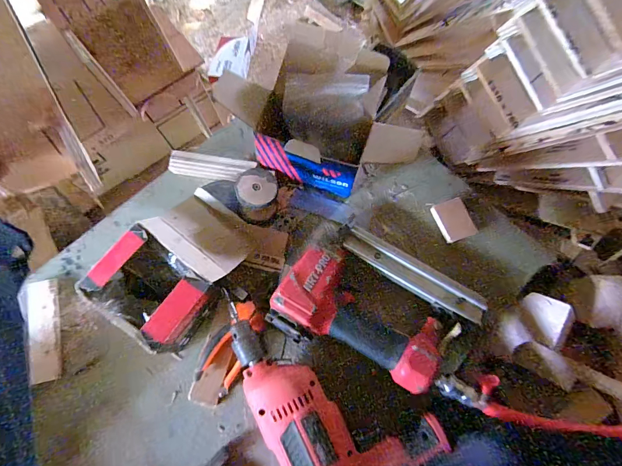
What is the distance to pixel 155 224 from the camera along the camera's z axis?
41.6 centimetres

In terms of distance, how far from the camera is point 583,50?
0.325 metres

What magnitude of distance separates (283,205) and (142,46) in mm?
264

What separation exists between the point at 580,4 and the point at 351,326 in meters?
0.367

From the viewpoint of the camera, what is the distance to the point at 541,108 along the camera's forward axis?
0.414 meters

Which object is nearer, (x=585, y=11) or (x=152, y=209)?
(x=585, y=11)

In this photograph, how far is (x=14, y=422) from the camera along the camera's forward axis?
0.259 metres

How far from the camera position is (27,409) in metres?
0.270

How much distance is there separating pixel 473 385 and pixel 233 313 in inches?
11.02

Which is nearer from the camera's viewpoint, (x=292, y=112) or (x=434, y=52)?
(x=292, y=112)

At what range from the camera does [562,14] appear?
321mm

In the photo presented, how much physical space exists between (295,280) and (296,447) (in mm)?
166

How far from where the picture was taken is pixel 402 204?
1.663 feet

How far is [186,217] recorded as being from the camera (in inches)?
17.77

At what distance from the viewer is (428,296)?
1.439 feet

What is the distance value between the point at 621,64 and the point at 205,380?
20.33 inches

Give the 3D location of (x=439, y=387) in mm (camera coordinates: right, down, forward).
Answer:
(142, 171, 399)

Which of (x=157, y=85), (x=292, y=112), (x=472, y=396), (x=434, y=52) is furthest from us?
(x=434, y=52)

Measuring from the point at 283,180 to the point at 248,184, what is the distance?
0.296 feet

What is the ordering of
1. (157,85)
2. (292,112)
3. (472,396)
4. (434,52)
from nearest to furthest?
(472,396)
(292,112)
(157,85)
(434,52)

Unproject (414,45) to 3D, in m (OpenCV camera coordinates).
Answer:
(0.195, -0.352, 0.676)

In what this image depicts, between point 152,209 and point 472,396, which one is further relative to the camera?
point 152,209

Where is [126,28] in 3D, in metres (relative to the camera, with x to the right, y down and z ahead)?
(-0.217, -0.240, 0.422)
